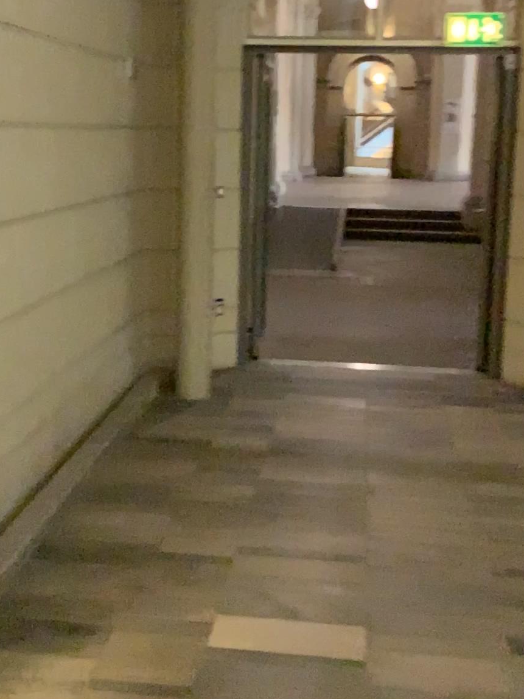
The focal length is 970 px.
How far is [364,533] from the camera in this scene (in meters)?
3.98

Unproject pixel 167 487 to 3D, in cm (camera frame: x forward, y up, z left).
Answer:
(438, -61, 42)

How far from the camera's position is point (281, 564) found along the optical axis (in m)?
3.68

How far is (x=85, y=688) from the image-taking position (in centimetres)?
287

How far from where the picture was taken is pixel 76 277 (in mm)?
4715

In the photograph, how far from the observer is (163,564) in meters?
3.65

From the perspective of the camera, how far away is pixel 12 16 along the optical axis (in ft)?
11.8

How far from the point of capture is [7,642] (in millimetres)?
3077

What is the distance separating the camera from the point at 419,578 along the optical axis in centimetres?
359

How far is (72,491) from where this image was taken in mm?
4222
